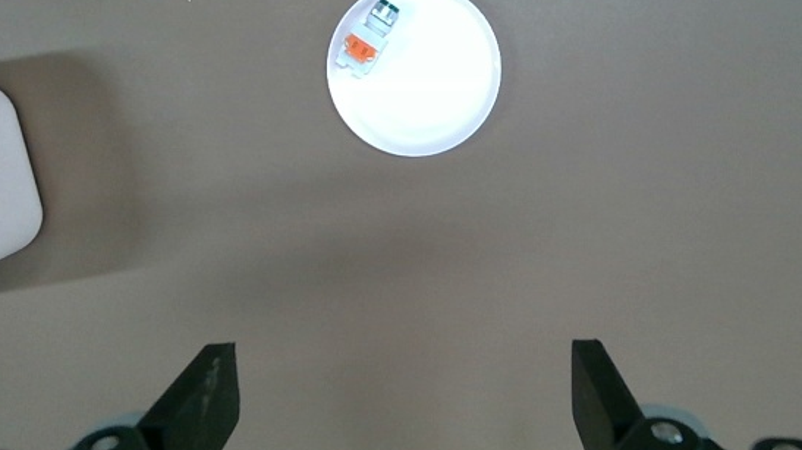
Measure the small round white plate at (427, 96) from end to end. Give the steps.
Physical size ≈ 18.4 cm
Opposite edges: (352, 6), (475, 130)
Apparent size = √((475 - 352)² + (130 - 6)²) = 175 px
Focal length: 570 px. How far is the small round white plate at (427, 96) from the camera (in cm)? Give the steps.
Distance from the camera = focal length × physical size / apparent size = 570 × 18.4 / 175 = 59.9 cm
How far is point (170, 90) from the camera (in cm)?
62.6
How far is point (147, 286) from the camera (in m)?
0.657
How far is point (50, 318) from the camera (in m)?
0.665
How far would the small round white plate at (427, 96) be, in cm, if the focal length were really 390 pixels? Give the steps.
Distance from the camera = focal length × physical size / apparent size = 390 × 18.4 / 175 = 41.0 cm
